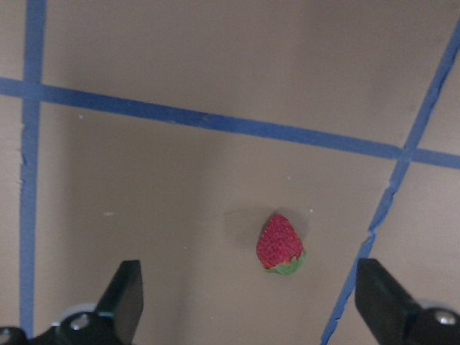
- Quick sanity check: is the strawberry closer than 17 cm to the end effector tips?
- Yes.
